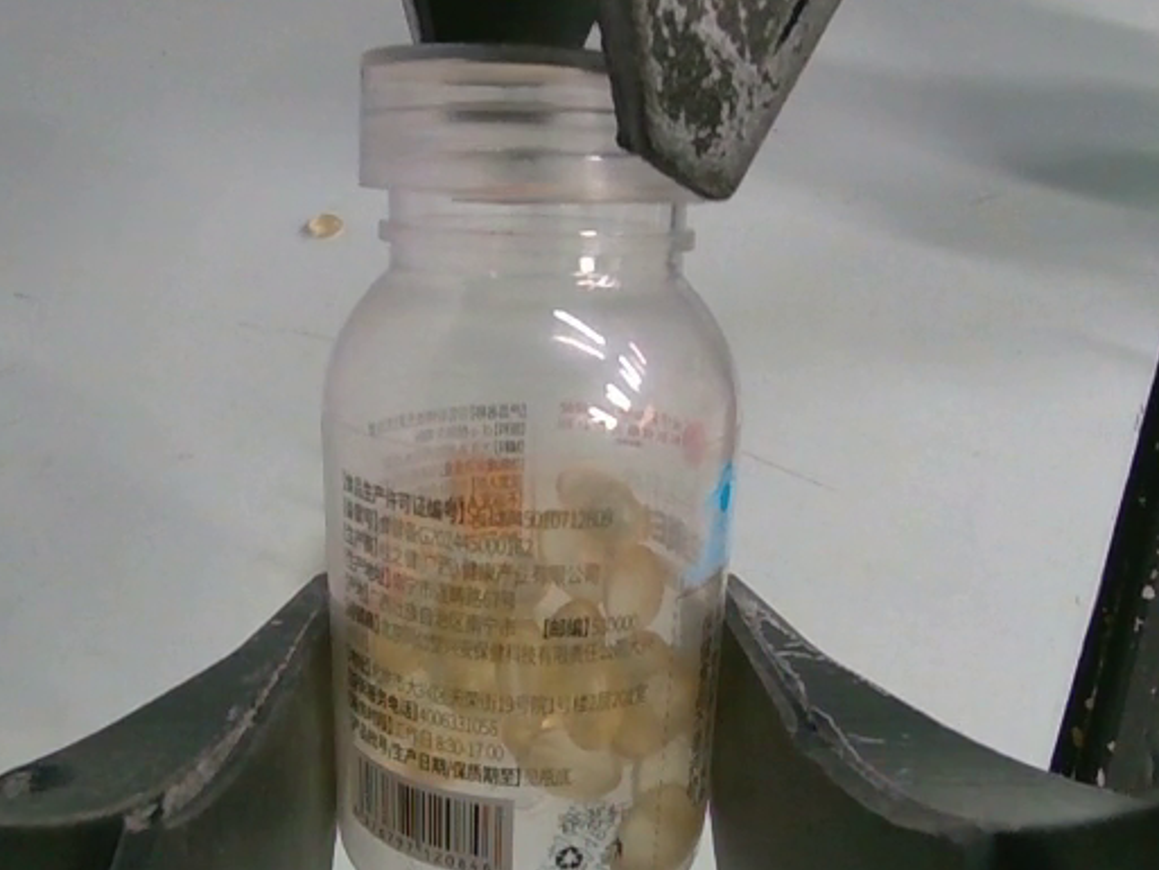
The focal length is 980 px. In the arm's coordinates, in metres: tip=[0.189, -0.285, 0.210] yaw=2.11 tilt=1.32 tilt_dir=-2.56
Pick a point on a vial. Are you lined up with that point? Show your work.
Vial: at (532, 421)
Where the gripper would land, going straight down: (538, 597)
Offset right in the image ≈ 0.008 m
Offset up in the image ≈ 0.000 m
Image right, in the arm's axes = (cos(yaw), sin(yaw)) = (cos(2.11), sin(2.11)) = (-0.513, 0.858)
Image up, in the arm's axes = (-sin(yaw), cos(yaw)) = (-0.858, -0.513)
Move = offset right × image right + offset up × image up = 0.008 × (-0.513, 0.858) + 0.000 × (-0.858, -0.513) = (-0.004, 0.007) m
New position = tip + move = (0.189, -0.285) + (-0.004, 0.007) = (0.185, -0.278) m
Distance to move = √((-0.004)² + 0.007²) = 0.008 m
Lined up (within 0.02 m)? 0.008 < 0.02, so yes
